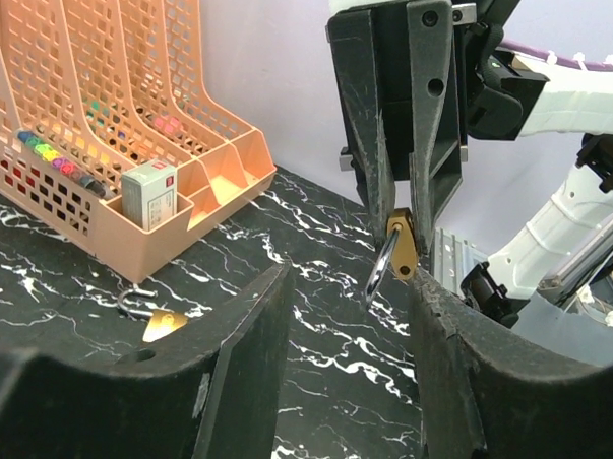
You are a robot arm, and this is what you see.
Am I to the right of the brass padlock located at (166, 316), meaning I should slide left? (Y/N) Y
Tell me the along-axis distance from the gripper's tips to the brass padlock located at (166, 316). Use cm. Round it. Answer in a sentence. Depth-wise, along the approach, the brass padlock located at (166, 316) lies in front of the fingers by 15 centimetres.
